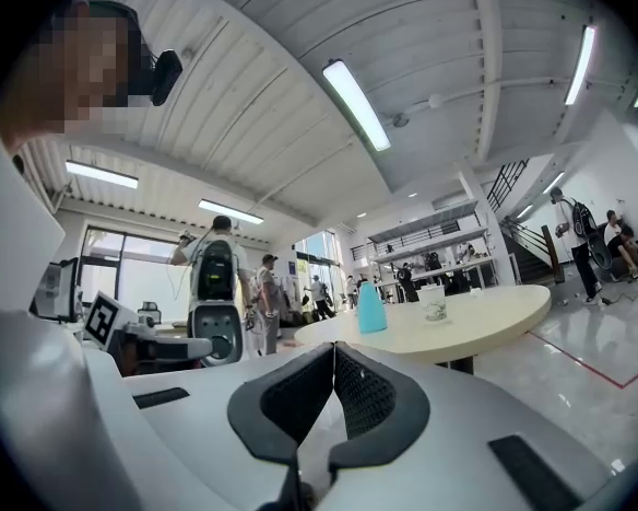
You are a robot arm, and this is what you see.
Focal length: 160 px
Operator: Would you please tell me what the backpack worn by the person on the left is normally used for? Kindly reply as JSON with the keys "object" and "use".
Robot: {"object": "backpack", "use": "carrying things on one's back"}
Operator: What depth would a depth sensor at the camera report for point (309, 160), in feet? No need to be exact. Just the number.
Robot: 8
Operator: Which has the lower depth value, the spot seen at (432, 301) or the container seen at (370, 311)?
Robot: spot seen at (432, 301)
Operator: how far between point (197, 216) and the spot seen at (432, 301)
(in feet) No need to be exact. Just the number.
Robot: 14
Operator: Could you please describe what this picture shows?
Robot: A wide-angle view past a dark gripper shows a bright indoor workspace with a rounded table holding a light blue object and a pale cup, and several people standing or sitting around the room.
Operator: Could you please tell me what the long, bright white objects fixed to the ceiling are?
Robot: Ceiling lights
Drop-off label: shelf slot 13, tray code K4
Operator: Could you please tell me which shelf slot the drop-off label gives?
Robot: The label gives shelf slot 13.
